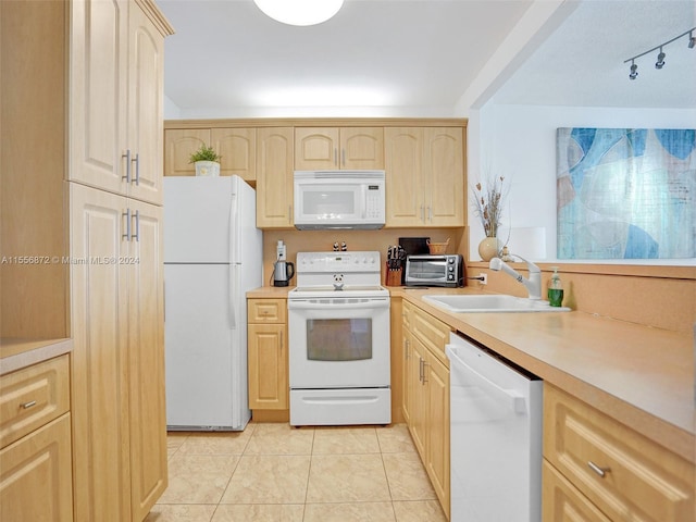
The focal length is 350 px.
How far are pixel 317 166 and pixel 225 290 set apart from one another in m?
1.24

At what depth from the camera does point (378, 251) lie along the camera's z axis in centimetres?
310

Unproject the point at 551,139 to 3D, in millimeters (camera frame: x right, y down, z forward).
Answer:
(1800, -1070, 3061)

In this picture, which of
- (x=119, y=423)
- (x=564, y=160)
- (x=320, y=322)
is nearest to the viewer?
(x=119, y=423)

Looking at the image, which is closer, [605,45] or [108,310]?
[108,310]

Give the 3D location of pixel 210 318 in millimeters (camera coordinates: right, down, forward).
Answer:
(-917, 381, 2312)

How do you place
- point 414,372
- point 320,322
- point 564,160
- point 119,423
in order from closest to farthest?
point 119,423
point 414,372
point 320,322
point 564,160

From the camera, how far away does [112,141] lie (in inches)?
47.3

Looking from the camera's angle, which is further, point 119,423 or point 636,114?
point 636,114

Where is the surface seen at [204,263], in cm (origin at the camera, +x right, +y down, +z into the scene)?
(-95, 2, 231)

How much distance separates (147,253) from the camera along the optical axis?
142cm

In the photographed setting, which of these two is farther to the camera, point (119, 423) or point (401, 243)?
point (401, 243)

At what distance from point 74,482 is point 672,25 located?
3.51m

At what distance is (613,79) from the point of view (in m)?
2.62

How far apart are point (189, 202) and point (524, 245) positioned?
8.03ft

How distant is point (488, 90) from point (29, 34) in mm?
2435

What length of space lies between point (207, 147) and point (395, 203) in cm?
159

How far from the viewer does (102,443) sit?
3.73ft

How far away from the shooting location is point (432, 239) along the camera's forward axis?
3162mm

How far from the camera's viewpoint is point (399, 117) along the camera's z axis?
2875 mm

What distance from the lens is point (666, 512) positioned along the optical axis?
1.53 ft

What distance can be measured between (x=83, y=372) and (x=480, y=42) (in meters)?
2.57

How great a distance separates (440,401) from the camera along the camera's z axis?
1.50 meters
